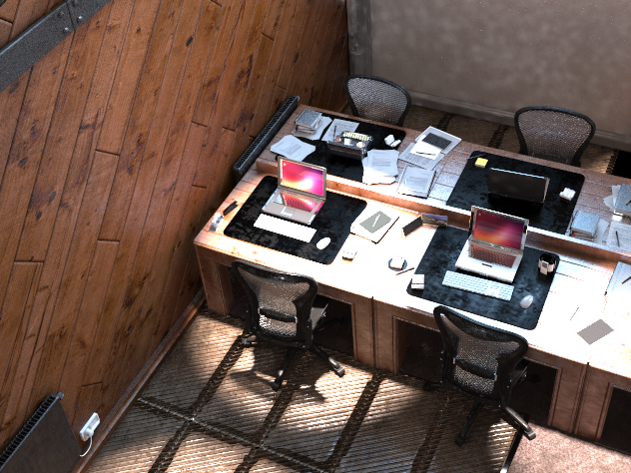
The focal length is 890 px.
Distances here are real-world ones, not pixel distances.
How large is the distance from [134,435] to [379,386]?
5.54ft

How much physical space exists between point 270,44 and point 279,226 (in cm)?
150

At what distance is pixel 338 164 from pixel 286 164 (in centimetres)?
50

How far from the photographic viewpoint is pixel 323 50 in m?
7.73

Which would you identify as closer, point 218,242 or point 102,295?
point 102,295

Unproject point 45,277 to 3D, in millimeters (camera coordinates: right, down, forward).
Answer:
(-1519, 232, 4996)

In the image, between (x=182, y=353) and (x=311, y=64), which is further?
(x=311, y=64)

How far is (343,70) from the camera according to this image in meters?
8.29

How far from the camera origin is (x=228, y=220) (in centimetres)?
636

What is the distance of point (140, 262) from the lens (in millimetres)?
5880

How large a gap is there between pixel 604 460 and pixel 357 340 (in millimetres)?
1738

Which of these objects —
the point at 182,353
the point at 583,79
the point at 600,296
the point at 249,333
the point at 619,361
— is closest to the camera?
the point at 619,361

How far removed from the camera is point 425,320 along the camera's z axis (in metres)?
5.68

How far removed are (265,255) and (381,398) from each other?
1.25 metres

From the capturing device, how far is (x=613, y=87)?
24.4 feet

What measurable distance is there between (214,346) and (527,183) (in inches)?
99.4

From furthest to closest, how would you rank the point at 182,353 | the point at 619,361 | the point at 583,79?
1. the point at 583,79
2. the point at 182,353
3. the point at 619,361

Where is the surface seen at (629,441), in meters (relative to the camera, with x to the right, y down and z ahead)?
(1.99, 1.30, 5.72)

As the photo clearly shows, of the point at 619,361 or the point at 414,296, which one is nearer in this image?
the point at 619,361

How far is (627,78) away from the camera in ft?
24.0

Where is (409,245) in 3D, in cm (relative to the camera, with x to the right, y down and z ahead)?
(64, 6, 606)

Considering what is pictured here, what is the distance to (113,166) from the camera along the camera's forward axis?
17.4ft

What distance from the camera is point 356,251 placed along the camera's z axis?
6.04 m
